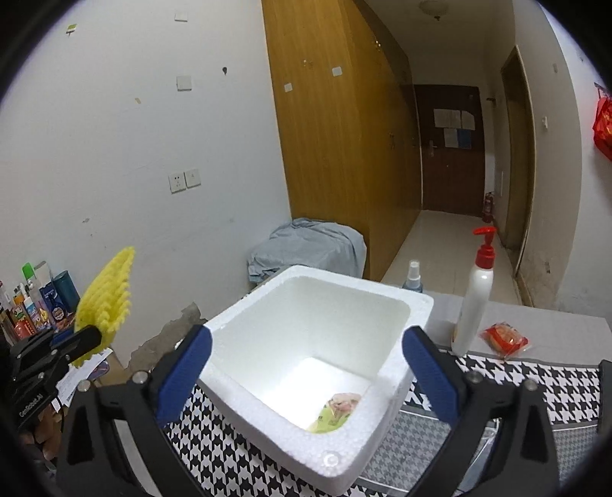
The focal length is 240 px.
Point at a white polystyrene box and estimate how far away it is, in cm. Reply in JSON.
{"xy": [313, 335], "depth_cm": 30.4}
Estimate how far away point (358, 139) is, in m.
1.192
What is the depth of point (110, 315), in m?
0.109
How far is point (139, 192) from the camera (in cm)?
80.9
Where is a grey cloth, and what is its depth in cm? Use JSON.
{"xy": [334, 247], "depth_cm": 129.3}
